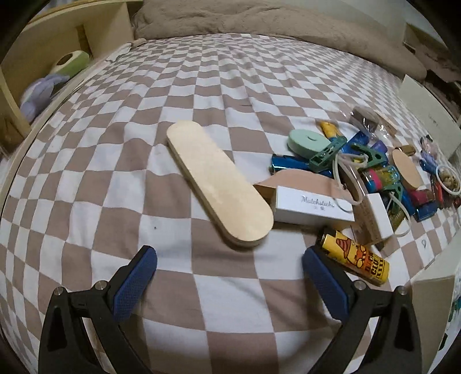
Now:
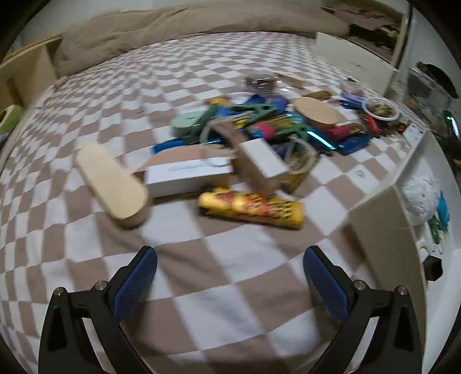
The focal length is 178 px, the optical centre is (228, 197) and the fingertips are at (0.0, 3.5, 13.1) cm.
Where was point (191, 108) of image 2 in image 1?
[303, 124]
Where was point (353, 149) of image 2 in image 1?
[424, 217]
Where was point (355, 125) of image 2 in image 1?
[429, 192]
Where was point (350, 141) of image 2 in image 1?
[424, 209]
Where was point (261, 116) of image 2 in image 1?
[374, 165]
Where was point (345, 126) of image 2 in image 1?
[423, 191]
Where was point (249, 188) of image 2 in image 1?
[354, 237]
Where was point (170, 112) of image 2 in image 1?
[281, 119]
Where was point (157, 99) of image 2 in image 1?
[262, 98]
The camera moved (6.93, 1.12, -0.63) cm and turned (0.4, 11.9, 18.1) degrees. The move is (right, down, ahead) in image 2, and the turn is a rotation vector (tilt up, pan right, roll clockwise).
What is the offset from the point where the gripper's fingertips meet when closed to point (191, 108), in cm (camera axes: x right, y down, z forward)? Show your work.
Match in image 1: (303, 124)
Lens distortion: too large to triangulate
Depth ≈ 21.3 cm
Right of the camera ≈ -5.0 cm
Down from the camera ≈ -12.0 cm
From the fingertips = (right, down, depth) - fingertips = (-5.0, -12.0, 21.3) - (0.0, 3.5, 13.1) = (-5.0, -15.5, 8.2) cm
If I closed now, would that point be between the fingertips? no
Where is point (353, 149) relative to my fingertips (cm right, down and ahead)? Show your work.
Match in image 1: (424, 217)
Lens distortion: too large to triangulate
Depth ≈ 18.1 cm
Right of the camera ≈ 16.0 cm
Down from the camera ≈ -6.2 cm
From the fingertips = (right, down, depth) - fingertips = (16.0, -6.2, 18.1) - (0.0, 3.5, 13.1) = (16.0, -9.7, 5.0) cm
If I closed now, would that point be between the fingertips? no
